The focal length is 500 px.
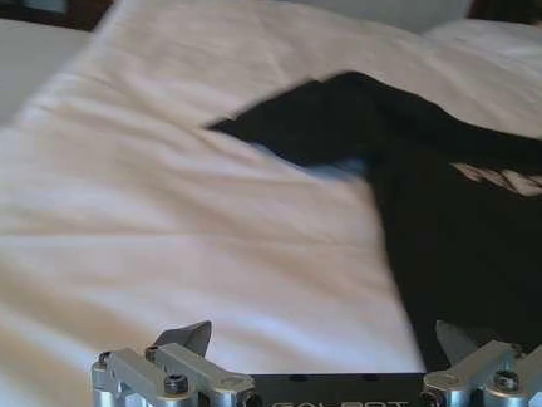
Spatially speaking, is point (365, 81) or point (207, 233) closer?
point (207, 233)

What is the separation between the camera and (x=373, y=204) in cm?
43.2

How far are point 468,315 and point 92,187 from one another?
0.291 meters

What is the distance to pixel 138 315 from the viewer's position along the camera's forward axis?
286 mm

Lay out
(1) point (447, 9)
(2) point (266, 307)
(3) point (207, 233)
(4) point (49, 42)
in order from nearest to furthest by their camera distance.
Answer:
1. (2) point (266, 307)
2. (3) point (207, 233)
3. (4) point (49, 42)
4. (1) point (447, 9)

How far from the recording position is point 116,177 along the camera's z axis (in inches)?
16.05

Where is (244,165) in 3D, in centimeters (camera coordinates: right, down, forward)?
(-2.5, -3.6, 46.6)

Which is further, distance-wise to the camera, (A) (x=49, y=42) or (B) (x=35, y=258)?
(A) (x=49, y=42)

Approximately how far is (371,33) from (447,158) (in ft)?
2.809

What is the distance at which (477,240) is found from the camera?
413 millimetres

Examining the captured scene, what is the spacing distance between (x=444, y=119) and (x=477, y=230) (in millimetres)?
236

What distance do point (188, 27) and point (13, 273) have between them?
2.613ft

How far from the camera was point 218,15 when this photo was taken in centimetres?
111.3

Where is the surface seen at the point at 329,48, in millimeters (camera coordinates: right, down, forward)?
(121, -320, 1027)

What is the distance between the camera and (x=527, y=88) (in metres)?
1.017

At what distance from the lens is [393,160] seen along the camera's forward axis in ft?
1.615

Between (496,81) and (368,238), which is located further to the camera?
(496,81)

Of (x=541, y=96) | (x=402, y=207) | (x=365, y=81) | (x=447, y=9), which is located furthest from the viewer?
(x=447, y=9)

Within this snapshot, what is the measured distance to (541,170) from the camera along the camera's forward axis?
2.008ft

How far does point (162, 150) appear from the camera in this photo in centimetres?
46.8

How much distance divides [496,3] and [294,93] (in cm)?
351.8

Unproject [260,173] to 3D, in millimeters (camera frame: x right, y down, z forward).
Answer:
(-9, -27, 455)

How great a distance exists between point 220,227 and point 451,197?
0.805 ft
